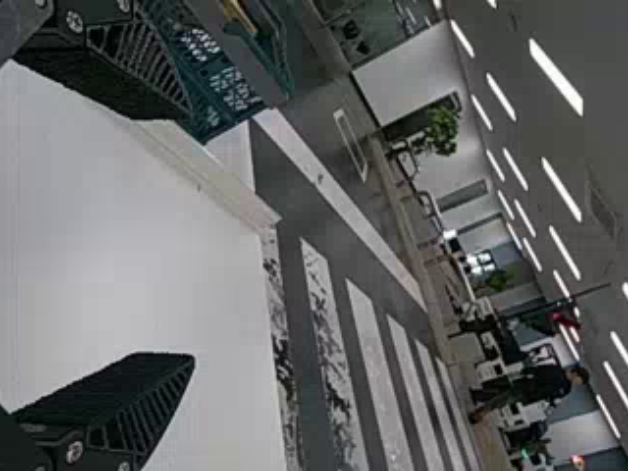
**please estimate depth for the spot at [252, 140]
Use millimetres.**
Maybe 2938 mm.

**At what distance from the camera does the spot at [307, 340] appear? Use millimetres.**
Somewhere near 2419 mm.

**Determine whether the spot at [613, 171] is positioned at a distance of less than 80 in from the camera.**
nope

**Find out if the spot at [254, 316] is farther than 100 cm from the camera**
nope

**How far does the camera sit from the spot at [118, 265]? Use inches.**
It's roughly 16.0 in from the lens.

